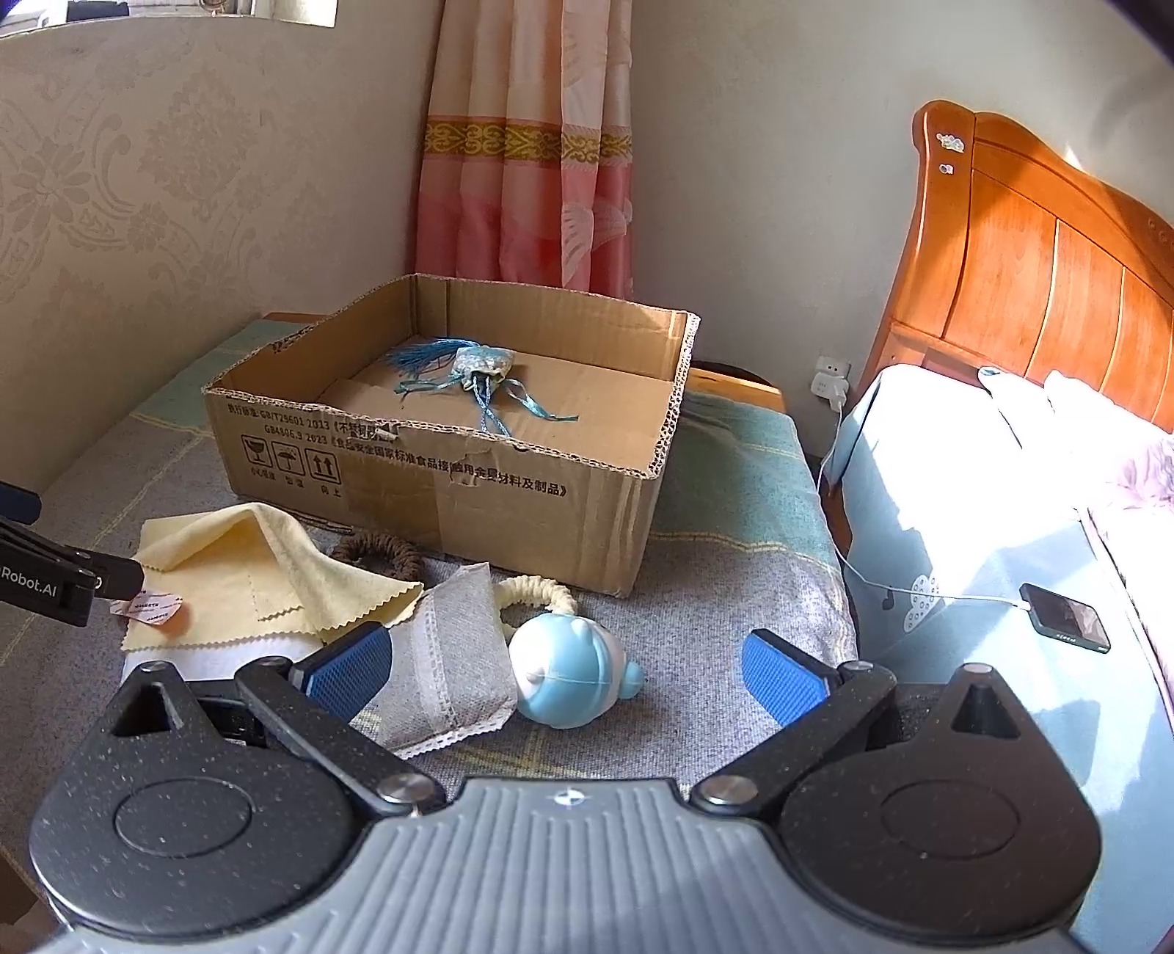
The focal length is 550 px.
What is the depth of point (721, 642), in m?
0.255
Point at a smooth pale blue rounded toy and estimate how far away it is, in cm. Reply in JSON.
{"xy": [573, 676], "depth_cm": 19.1}
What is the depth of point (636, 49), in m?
0.850
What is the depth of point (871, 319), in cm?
108.9
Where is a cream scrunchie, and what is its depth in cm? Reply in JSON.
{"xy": [536, 591], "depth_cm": 26.0}
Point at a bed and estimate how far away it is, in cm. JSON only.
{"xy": [954, 529], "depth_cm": 61.3}
